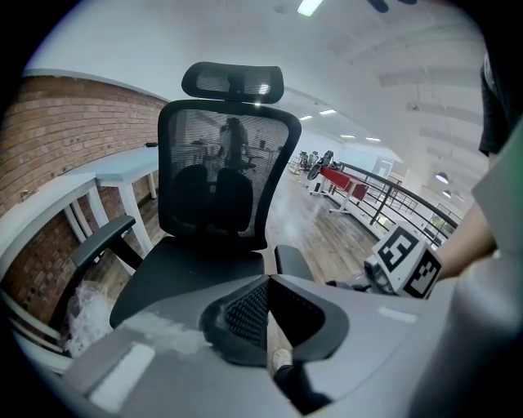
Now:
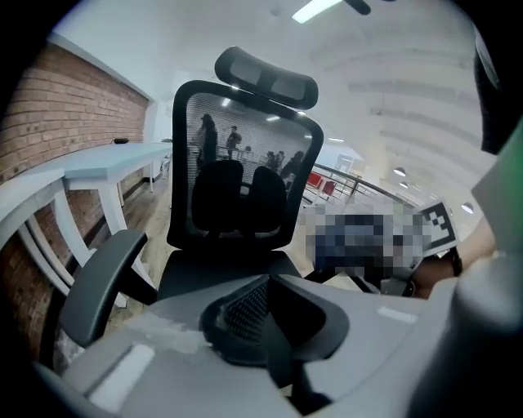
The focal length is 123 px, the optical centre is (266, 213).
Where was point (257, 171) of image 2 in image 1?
[219, 172]
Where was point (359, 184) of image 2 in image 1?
[393, 190]
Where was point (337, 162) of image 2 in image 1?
[375, 165]
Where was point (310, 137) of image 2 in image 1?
[286, 131]
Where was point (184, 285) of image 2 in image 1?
[161, 261]
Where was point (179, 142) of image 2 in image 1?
[163, 153]
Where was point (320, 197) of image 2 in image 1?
[350, 200]
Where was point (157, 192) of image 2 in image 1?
hidden
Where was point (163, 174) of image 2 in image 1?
hidden
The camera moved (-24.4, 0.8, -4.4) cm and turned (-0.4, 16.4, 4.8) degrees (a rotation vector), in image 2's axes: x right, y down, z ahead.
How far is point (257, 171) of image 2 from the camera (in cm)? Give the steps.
In image 1: (219, 172)
Lens distortion: small
With the camera's turn undone = (219, 172) rotated by (0.4, -16.4, -4.8) degrees = (168, 170)
Parallax in x = 168 - 257 = -89 px
Pixels from centre = 168 - 266 = -98 px
Depth = (focal length * move right - pixels from centre * move ahead) / parallax = (123 * (-24.4) - (-98) * (-4.4)) / (-89) = (-3001.2 - 431.2) / (-89) = -3432.4 / (-89) = 38.6 cm
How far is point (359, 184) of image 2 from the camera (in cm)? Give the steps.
In image 1: (393, 190)
Lens distortion: too large to triangulate
Estimated depth ≈ 211.9 cm
